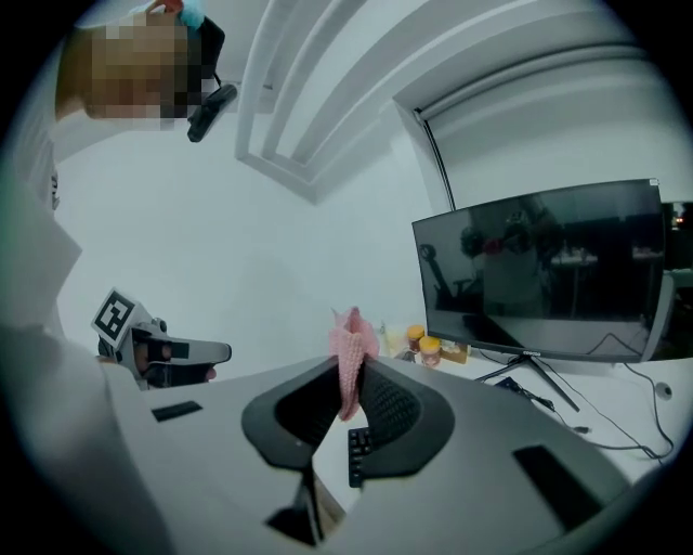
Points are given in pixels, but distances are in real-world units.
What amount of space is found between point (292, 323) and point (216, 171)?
114.7 cm

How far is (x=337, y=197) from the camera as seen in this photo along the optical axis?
3.207 ft

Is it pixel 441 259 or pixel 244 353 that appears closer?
pixel 441 259

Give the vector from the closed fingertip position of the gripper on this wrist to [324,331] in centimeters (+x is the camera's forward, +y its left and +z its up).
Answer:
(108.7, 17.9, -35.9)

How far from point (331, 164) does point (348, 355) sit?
1136 millimetres

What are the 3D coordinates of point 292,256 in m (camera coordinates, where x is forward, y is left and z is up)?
(1.094, 0.387, 0.139)

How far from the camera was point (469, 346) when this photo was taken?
17.49 inches

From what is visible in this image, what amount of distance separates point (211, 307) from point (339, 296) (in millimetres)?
868

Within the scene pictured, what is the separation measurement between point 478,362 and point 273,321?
108.4 centimetres

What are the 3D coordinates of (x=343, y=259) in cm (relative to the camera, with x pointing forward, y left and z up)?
(110.0, 3.5, 11.4)

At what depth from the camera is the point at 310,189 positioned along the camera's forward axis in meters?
1.18

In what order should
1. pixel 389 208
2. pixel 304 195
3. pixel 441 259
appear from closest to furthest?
pixel 441 259 → pixel 389 208 → pixel 304 195

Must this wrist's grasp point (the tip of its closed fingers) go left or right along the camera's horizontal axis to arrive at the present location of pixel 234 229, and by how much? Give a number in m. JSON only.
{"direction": "left", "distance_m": 0.703}

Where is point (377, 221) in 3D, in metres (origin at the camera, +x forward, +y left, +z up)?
(0.786, -0.141, 0.273)

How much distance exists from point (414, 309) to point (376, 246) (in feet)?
1.21

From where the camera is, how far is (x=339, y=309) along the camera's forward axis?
1.26 meters

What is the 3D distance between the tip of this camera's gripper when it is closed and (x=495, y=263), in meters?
0.40

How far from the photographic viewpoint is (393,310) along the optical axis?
86.3 cm

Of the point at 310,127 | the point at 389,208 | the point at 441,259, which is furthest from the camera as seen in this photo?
the point at 310,127

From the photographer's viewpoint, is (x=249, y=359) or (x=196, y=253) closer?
(x=196, y=253)

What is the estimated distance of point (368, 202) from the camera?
31.29 inches

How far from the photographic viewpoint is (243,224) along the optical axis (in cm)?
90.7

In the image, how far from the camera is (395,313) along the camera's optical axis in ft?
2.80

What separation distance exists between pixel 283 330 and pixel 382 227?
2.927ft

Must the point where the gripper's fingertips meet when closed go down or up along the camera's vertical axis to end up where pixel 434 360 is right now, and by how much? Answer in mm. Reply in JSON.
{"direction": "down", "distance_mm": 222}

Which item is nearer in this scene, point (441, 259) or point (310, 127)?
point (441, 259)

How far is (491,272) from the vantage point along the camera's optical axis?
0.31 metres
